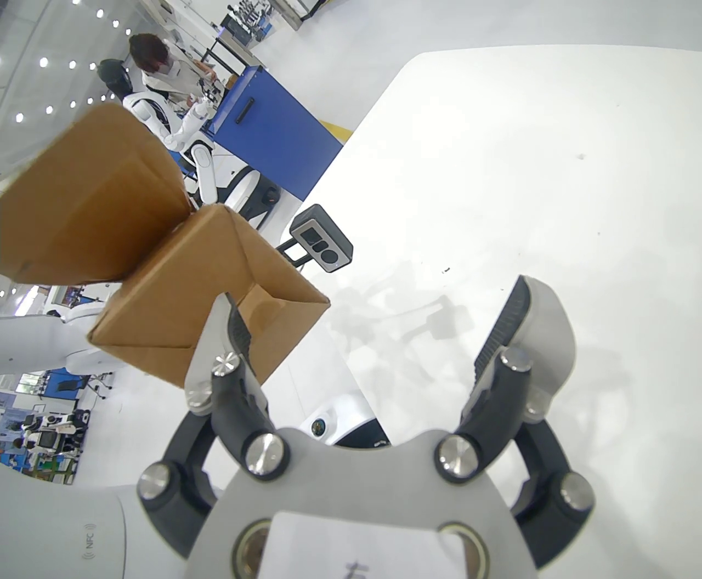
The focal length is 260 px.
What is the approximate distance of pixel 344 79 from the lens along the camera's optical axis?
8.928 ft

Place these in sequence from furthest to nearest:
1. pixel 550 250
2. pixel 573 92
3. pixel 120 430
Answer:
pixel 120 430
pixel 573 92
pixel 550 250

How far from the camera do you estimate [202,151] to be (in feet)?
7.43

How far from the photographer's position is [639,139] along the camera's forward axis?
273 millimetres

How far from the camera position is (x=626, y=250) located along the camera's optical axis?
0.25 meters

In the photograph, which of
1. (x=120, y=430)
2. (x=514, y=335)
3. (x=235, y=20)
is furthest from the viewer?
(x=235, y=20)

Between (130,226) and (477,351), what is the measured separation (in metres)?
0.33

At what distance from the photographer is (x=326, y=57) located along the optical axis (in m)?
3.46

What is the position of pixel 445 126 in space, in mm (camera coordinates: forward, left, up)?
(473, -151, 273)

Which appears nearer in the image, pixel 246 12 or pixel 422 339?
pixel 422 339

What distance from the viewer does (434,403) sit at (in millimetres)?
309

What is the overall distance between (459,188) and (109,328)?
42.4 centimetres

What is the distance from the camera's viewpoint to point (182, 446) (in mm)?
69

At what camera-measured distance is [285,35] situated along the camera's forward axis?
5130mm

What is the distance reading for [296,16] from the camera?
4840 mm

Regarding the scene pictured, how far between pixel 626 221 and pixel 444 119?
34.4 centimetres

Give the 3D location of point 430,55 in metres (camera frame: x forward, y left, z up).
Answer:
(0.596, -0.160, 0.517)

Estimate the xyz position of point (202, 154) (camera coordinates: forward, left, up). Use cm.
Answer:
(227.5, 142.8, 109.9)

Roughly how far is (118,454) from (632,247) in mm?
4728

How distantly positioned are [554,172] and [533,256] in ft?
0.38

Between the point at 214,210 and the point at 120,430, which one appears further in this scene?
the point at 120,430

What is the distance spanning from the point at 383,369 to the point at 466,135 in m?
0.40

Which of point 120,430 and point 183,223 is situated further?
point 120,430
